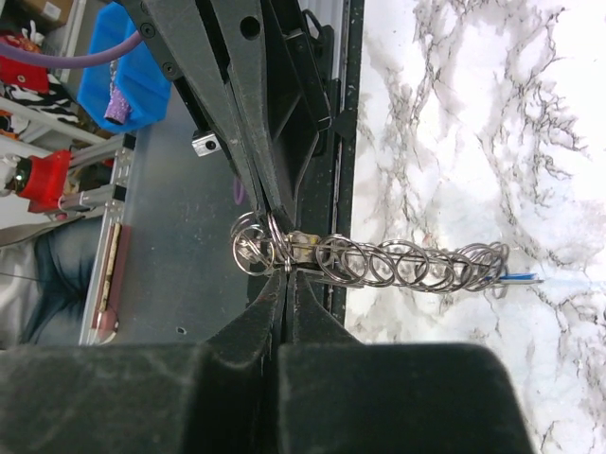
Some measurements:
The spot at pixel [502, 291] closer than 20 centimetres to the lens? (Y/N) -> N
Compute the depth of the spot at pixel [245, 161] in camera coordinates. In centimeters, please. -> 14.1 centimetres or so.
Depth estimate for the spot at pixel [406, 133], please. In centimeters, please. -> Around 42.7 centimetres.
